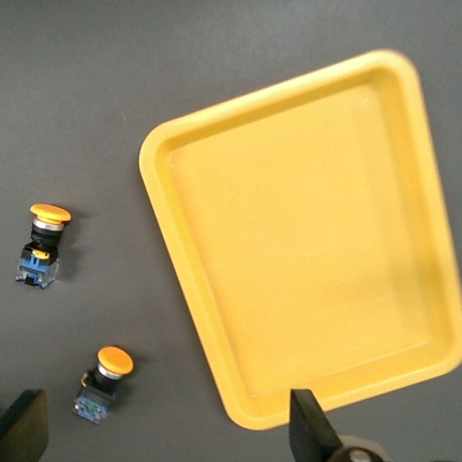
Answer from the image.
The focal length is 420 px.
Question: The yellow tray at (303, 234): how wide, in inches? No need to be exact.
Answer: 11

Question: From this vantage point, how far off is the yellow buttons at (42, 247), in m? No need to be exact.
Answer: 0.41

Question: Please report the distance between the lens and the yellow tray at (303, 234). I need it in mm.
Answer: 429

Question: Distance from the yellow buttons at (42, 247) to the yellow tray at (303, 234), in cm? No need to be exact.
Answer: 26

